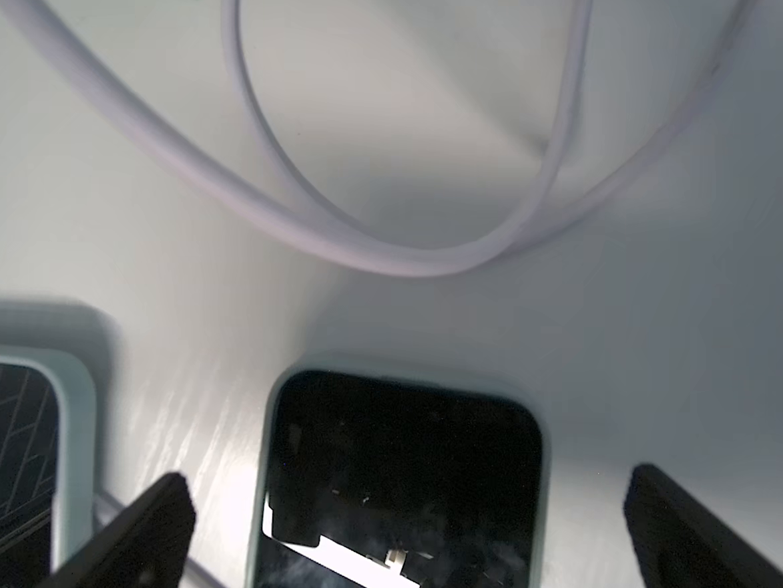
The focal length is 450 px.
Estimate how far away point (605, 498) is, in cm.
12.1
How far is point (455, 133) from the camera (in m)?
0.13
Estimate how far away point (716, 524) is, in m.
0.07
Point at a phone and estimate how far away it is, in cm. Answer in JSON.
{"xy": [398, 522], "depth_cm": 12.1}
